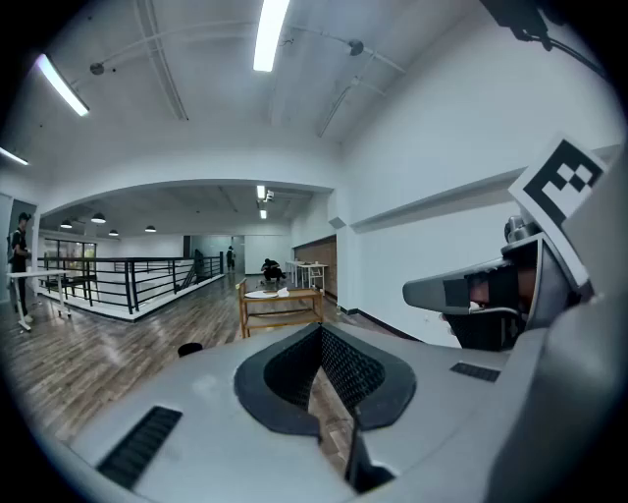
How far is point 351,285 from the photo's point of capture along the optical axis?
2.301 meters

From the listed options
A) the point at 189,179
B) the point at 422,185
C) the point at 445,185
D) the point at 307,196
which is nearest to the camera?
the point at 445,185

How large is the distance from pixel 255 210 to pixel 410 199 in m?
5.750

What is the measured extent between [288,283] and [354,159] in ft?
13.600

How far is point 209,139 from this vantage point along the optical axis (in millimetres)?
1727

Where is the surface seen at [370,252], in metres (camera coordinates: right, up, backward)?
(0.796, -0.036, -2.110)

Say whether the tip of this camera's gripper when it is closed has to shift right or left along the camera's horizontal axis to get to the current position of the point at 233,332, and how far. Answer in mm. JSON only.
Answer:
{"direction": "left", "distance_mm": 1108}

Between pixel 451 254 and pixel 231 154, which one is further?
pixel 231 154

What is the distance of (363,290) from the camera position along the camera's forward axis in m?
2.224

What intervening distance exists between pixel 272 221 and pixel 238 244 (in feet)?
5.519

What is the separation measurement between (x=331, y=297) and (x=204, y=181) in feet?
10.743

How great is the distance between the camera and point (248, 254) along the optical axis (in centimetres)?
569.5

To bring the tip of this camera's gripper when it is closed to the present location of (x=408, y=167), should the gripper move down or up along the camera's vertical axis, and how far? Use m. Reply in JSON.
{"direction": "up", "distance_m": 0.914}

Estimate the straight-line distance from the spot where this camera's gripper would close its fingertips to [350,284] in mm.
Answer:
2307

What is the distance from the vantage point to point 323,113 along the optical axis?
192.5 centimetres

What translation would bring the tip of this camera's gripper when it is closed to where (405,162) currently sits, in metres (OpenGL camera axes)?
(0.939, 0.985, -1.188)

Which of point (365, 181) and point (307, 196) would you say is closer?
point (365, 181)

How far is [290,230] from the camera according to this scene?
251.49 inches

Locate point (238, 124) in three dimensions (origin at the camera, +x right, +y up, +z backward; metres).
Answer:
(-1.286, 2.102, -1.857)

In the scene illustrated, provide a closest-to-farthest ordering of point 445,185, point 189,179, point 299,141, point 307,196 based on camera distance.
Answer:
point 445,185
point 189,179
point 299,141
point 307,196

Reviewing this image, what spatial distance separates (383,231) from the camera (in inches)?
73.61

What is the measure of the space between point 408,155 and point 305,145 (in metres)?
1.710

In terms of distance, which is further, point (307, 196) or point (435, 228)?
point (307, 196)

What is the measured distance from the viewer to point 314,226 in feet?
13.283

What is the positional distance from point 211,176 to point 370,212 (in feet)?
7.604

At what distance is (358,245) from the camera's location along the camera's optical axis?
236.7 centimetres

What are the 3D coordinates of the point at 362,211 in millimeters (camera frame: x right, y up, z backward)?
(661, 555, -2032)
